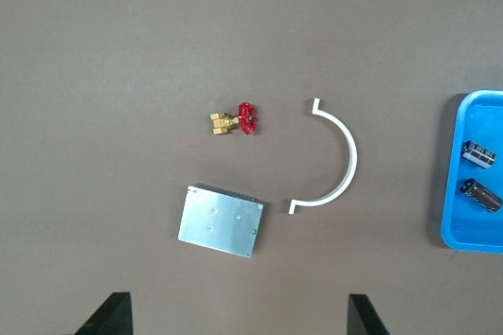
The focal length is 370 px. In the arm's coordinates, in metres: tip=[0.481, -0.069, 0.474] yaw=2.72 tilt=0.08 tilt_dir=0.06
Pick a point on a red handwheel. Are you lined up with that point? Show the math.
Red handwheel: at (247, 118)
Spot straight below the gripper: (275, 176)
Error right in the image ≈ -0.041 m
Error up in the image ≈ 0.100 m
Image right, in the arm's axes = (cos(yaw), sin(yaw)) = (cos(2.72), sin(2.72)) = (-0.912, 0.409)
Image up, in the arm's axes = (-sin(yaw), cos(yaw)) = (-0.409, -0.912)
Move = error right × image right + error up × image up = -0.041 × (-0.912, 0.409) + 0.100 × (-0.409, -0.912) = (-0.004, -0.108) m
Goal = tip + move = (0.481, -0.069) + (-0.004, -0.108) = (0.477, -0.177) m
Length of the move = √((-0.004)² + (-0.108)²) = 0.108 m
Lined up (within 0.02 m)? 0.108 ≥ 0.02, so no
